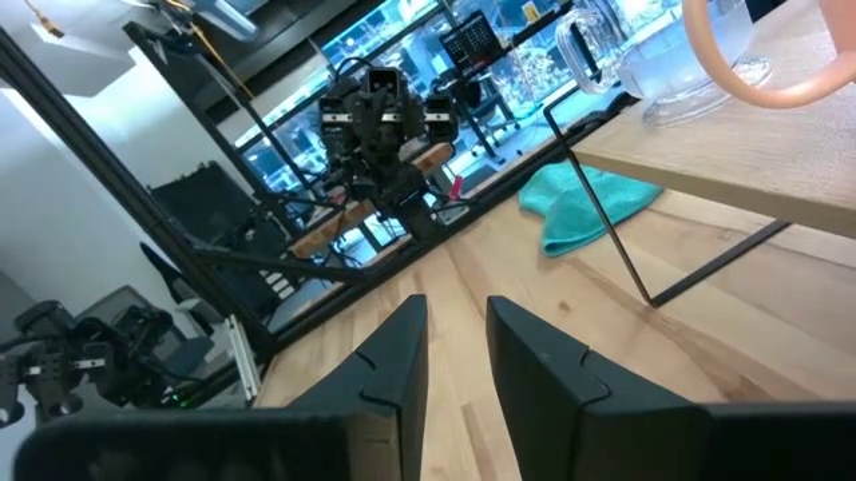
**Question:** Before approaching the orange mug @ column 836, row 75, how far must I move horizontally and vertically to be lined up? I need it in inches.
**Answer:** Right by 4.5 in, up by 2.2 in

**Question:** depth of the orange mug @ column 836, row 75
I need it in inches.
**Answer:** Around 5.1 in

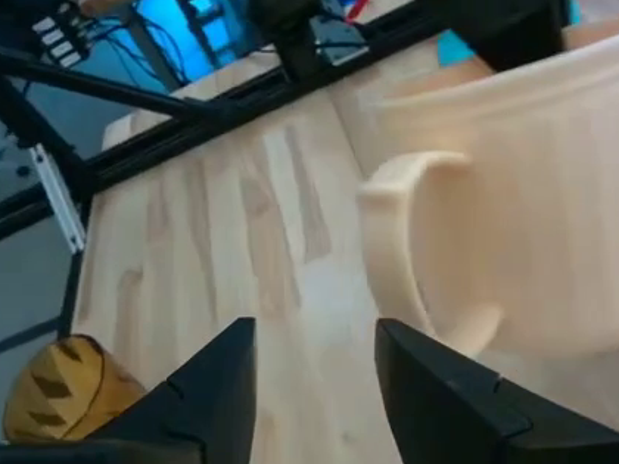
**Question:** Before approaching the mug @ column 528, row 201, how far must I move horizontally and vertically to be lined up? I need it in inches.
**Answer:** Right by 2.0 in, up by 1.1 in

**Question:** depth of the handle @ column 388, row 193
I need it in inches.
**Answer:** Around 4.3 in

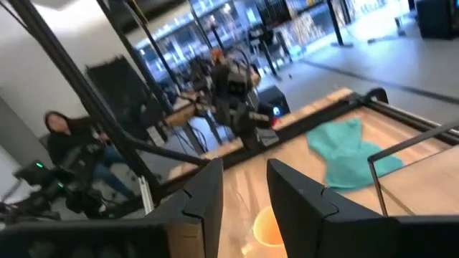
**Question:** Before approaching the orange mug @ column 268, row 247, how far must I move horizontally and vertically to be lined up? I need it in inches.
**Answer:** Right by 1.9 in, down by 9.1 in

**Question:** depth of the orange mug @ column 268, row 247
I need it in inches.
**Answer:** Around 13.7 in

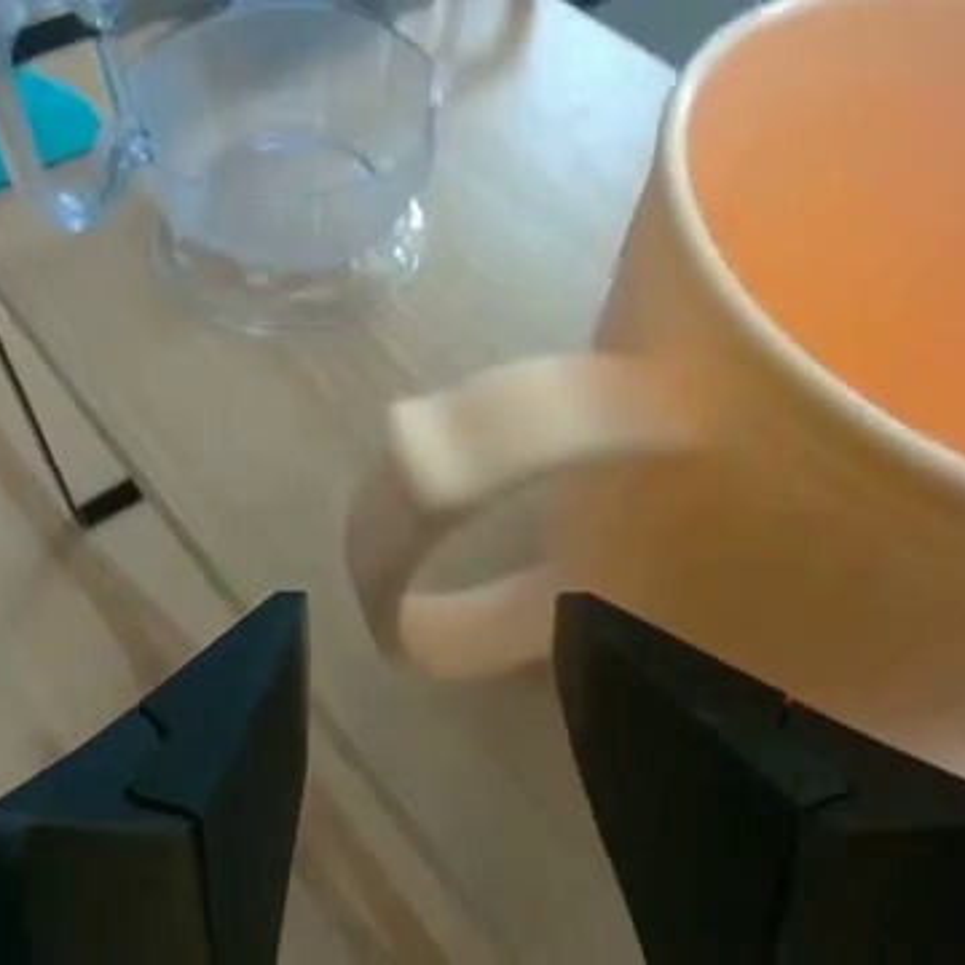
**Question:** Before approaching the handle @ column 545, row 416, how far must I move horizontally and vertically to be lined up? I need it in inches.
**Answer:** Right by 0.3 in, up by 1.3 in

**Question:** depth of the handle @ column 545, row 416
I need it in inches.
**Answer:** Around 3.4 in

